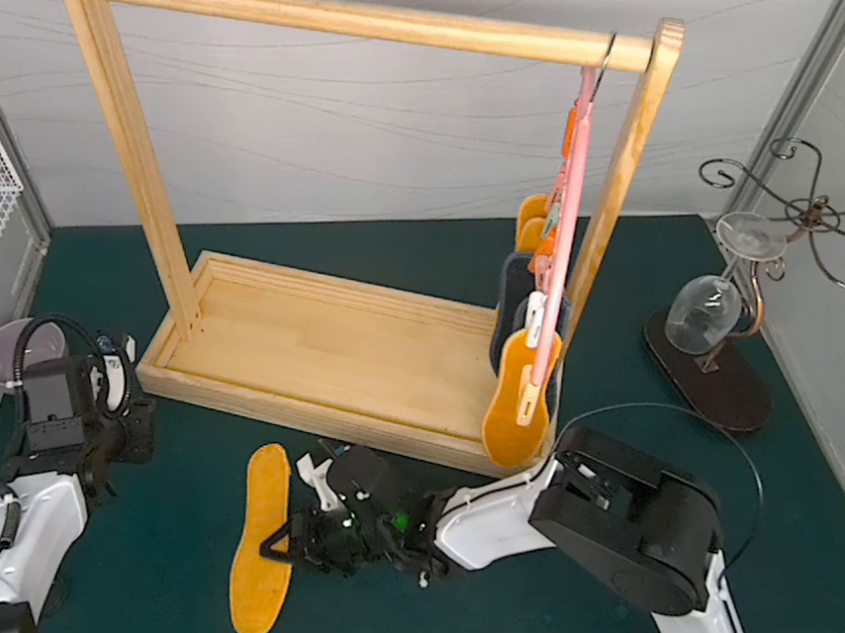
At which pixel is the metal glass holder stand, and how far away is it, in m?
(733, 378), 1.036 m
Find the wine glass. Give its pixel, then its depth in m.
(704, 315), 0.870 m
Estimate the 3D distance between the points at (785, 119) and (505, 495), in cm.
81.9
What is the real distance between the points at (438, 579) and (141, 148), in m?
0.56
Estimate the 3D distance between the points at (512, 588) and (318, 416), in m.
0.32
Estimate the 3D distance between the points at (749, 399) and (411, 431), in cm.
48.6
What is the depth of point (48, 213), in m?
1.24
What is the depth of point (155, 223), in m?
0.90
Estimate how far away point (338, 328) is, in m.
1.11
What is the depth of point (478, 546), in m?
0.67
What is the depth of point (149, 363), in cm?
100.9
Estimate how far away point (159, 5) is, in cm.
65.7
